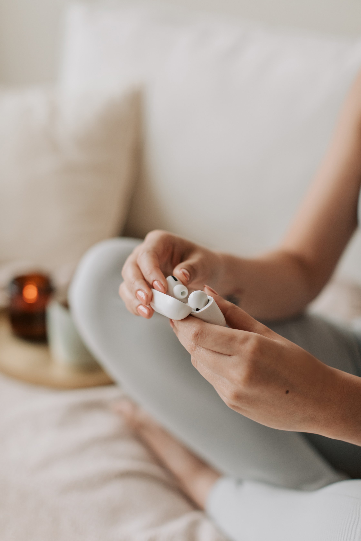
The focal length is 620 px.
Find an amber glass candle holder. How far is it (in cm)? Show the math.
Position in the image: (30, 306)
Opposite edges: (28, 339), (31, 274)
Span in pixels = sqrt((31 - 28)^2 + (339 - 274)^2) = 65 px
Physical span ≈ 8.5 cm
Distance = focal length * physical span / span in pixels = 620 * 8.5 / 65 = 81.1 cm
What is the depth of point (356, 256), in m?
0.80
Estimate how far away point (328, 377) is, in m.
0.45
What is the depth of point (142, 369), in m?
0.62
